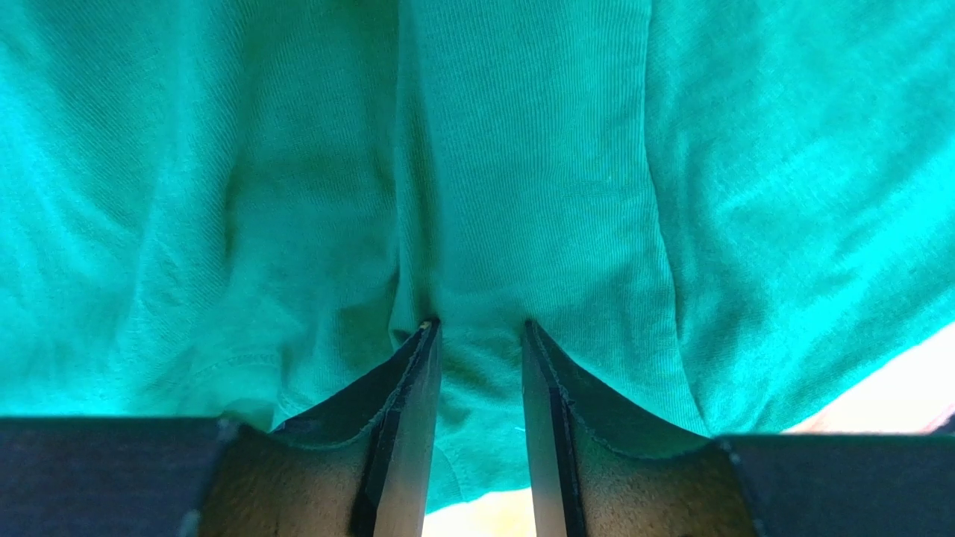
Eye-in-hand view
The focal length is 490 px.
(1) gripper has to go right for the cloth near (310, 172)?
Solution: nope
